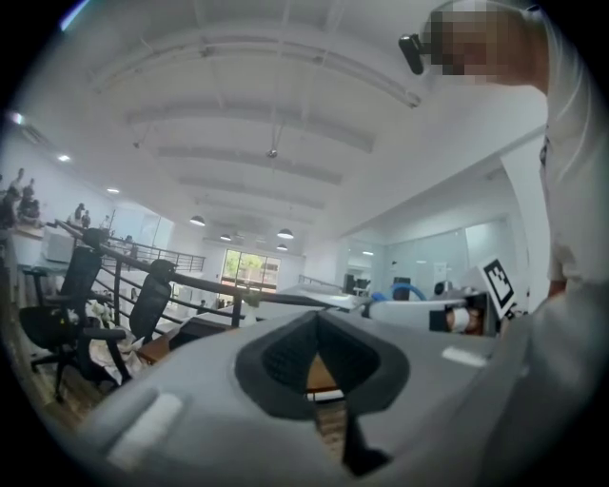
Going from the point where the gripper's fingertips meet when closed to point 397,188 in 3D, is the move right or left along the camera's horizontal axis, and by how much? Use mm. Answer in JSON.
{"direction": "right", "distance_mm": 1155}

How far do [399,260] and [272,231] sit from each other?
584.6 centimetres

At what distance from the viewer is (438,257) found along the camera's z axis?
8.866 feet

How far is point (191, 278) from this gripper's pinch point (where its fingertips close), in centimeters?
134.9

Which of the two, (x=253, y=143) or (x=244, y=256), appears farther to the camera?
(x=244, y=256)

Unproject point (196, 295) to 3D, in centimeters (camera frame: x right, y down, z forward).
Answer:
(-649.2, 302.1, 653.5)

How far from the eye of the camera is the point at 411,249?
3545mm

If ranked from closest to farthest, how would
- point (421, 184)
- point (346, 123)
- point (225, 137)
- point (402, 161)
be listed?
point (421, 184) < point (402, 161) < point (346, 123) < point (225, 137)

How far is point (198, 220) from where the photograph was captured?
4.079m

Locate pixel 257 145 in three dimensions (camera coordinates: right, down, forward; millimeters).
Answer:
(-1293, -2294, 2908)

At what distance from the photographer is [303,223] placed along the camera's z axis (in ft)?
21.987

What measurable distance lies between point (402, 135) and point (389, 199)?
39.76 inches

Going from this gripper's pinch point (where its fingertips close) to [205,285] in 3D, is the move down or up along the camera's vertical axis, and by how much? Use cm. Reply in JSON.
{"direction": "down", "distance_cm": 30.3}

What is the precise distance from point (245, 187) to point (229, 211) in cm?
224.5

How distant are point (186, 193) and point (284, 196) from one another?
4.179 m

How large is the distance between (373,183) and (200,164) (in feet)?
15.886

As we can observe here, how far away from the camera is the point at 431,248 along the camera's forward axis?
9.618ft

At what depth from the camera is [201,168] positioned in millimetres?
3665

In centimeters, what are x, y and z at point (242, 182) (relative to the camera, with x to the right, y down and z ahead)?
(-239.7, -205.2, 444.6)

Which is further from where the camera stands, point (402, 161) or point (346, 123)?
point (346, 123)

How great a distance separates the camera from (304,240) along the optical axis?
24.611ft

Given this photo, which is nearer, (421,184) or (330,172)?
(421,184)

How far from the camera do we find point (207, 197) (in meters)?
5.236

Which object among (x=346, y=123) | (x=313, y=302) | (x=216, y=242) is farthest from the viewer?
(x=216, y=242)

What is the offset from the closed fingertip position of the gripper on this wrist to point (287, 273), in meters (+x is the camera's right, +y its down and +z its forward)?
(-1.264, 1.599, 7.200)

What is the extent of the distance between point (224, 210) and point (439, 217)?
8.001 m

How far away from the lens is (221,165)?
11.686 ft
